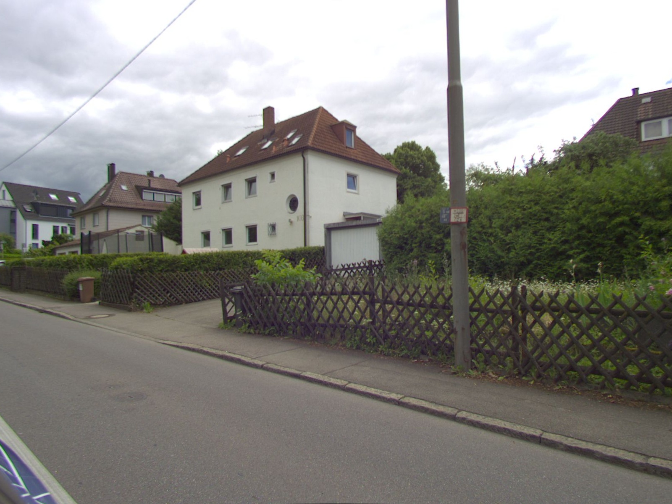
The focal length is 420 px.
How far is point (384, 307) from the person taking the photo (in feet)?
21.0

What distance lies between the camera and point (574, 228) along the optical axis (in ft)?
27.1

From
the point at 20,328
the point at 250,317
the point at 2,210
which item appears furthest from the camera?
the point at 2,210

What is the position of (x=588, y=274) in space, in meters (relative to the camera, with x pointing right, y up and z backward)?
(4.96, -0.43, -8.18)

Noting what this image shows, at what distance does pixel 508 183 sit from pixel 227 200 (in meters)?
21.0

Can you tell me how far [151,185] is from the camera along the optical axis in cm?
4750

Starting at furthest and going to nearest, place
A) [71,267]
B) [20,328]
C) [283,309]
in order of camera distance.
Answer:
1. [71,267]
2. [20,328]
3. [283,309]

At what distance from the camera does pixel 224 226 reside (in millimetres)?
27181

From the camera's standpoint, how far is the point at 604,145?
1677 cm

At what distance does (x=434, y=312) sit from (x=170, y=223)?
3271cm

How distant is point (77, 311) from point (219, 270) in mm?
4498

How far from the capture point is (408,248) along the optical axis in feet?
35.7

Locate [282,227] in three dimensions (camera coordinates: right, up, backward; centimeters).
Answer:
(-298, 135, -2342)

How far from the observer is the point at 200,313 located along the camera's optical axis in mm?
11710

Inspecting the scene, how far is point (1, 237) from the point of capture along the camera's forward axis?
2120 inches

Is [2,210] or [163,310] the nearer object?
[163,310]

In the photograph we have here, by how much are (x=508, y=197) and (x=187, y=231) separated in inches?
1000

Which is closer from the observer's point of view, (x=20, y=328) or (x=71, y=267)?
(x=20, y=328)

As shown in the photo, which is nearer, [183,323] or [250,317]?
[250,317]

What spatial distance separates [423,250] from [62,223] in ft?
247

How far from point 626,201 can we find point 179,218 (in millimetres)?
32601

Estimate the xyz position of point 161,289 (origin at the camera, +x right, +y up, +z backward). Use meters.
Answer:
(-5.58, -1.16, -13.49)

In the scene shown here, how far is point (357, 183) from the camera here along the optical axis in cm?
2527
